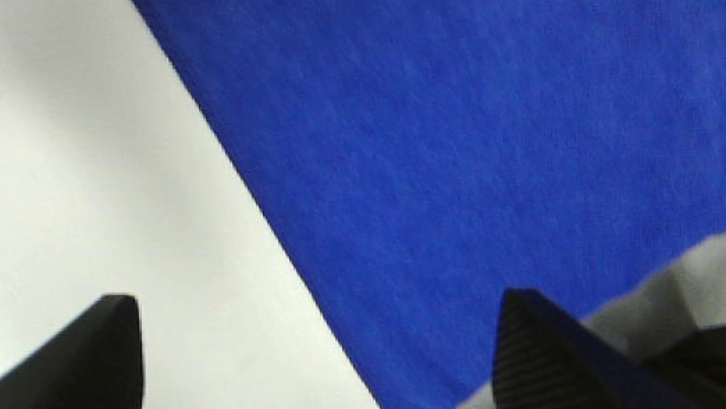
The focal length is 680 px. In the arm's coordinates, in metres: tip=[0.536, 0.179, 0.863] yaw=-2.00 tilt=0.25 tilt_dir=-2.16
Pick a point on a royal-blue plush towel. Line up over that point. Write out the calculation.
Royal-blue plush towel: at (476, 77)
Where the gripper would land: (218, 105)
Error right in the picture ≈ 0.098 m
Error up in the picture ≈ 0.005 m
Picture right, in the arm's axes = (cos(yaw), sin(yaw)) = (cos(-2.00), sin(-2.00)) = (-0.416, -0.909)
Picture up, in the arm's axes = (-sin(yaw), cos(yaw)) = (0.909, -0.416)
Move = error right · picture right + error up · picture up = 0.098 · (-0.416, -0.909) + 0.005 · (0.909, -0.416) = (-0.036, -0.091) m
New position = tip + move = (0.536, 0.179) + (-0.036, -0.091) = (0.500, 0.088) m
Length of the move = √((-0.036)² + (-0.091)²) = 0.098 m
Already lined up (within 0.02 m)? 0.098 ≥ 0.02, so no
